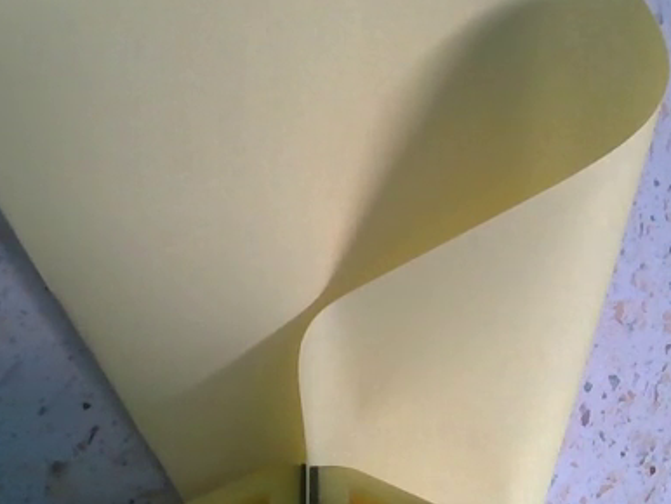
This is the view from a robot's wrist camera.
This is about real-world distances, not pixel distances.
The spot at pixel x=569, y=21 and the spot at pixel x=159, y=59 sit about 7.3 cm from each other.
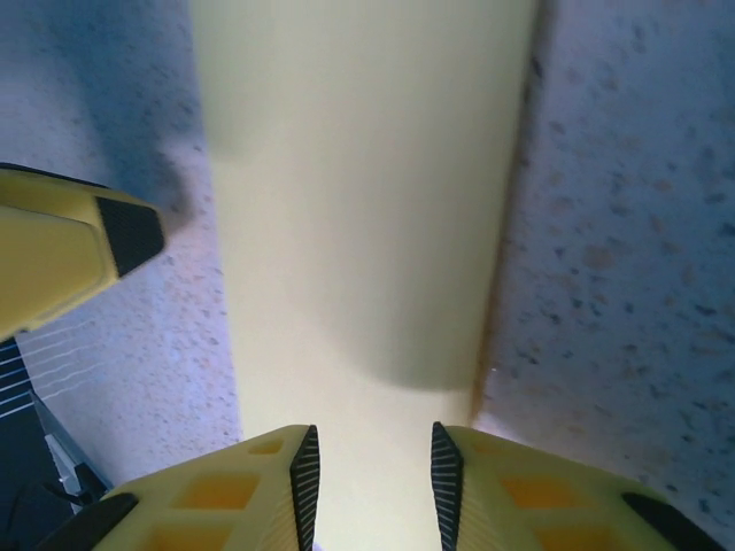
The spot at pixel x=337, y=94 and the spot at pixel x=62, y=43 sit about 16.9 cm from each other.
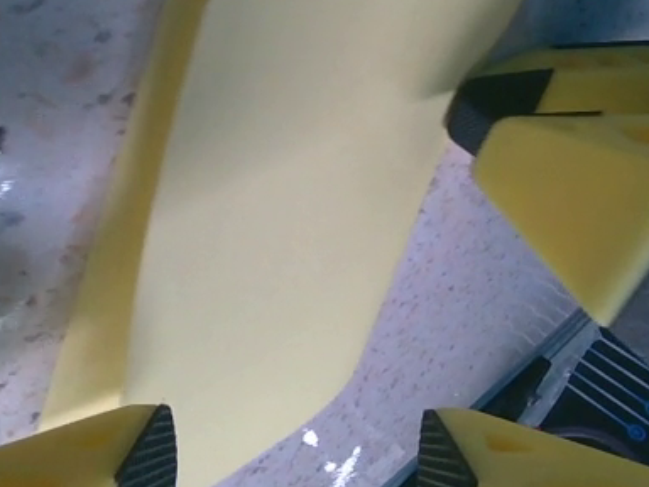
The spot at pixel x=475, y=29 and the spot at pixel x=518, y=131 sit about 2.9 cm from each other.
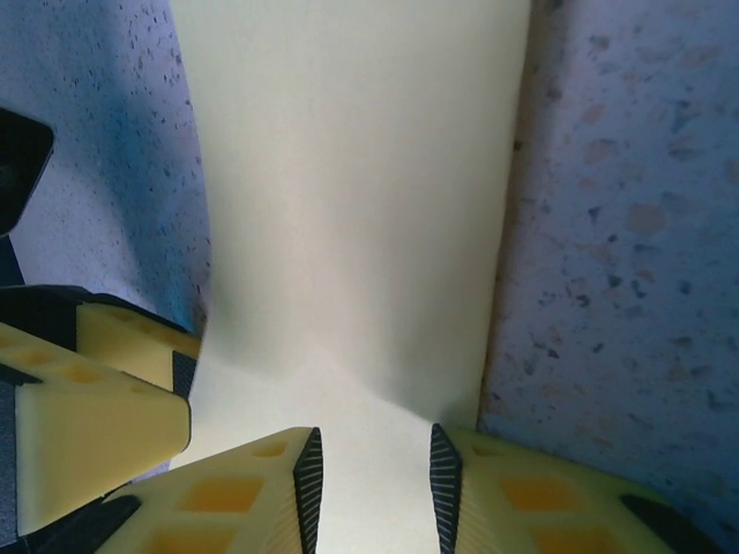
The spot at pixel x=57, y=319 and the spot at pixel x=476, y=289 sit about 15.4 cm from each other.
